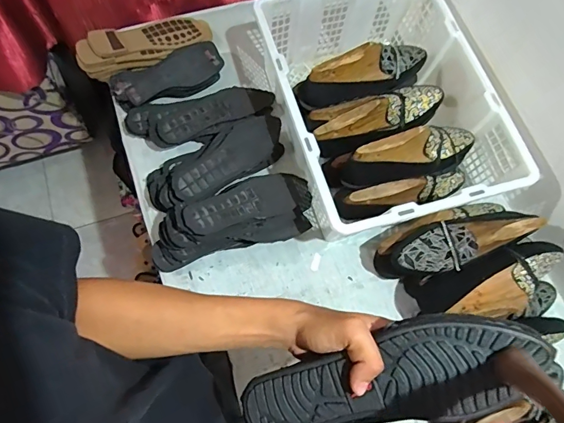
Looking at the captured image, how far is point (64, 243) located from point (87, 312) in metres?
0.07

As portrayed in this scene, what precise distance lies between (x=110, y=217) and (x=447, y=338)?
1384mm

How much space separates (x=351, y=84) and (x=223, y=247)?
0.37 metres

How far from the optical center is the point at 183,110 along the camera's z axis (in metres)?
0.78

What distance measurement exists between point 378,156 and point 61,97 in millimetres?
947

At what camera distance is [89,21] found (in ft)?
3.22

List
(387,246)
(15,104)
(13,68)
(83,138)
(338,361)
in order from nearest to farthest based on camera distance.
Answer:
(338,361) → (387,246) → (13,68) → (15,104) → (83,138)

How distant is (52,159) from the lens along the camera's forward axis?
151.6 cm

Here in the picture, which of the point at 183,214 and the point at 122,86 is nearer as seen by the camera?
the point at 183,214

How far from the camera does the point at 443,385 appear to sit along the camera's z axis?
329 mm

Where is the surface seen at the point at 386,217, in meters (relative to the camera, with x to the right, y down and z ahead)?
(0.156, 0.009, 0.627)

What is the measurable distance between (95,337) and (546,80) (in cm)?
72.2

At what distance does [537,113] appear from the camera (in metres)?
0.68

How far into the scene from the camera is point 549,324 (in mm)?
687

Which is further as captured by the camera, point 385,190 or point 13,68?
point 13,68

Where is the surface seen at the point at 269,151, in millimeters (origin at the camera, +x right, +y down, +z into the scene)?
(-25, -112, 755)

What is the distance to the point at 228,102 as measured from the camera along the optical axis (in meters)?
0.80

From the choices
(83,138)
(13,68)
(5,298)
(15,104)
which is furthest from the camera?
(83,138)

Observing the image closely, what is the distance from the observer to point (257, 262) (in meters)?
0.73

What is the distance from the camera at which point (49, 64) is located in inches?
41.61

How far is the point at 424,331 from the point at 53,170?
1.48m

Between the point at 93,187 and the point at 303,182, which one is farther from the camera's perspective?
the point at 93,187

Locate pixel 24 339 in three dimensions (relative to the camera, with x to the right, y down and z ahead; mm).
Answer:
(-155, 77, 227)
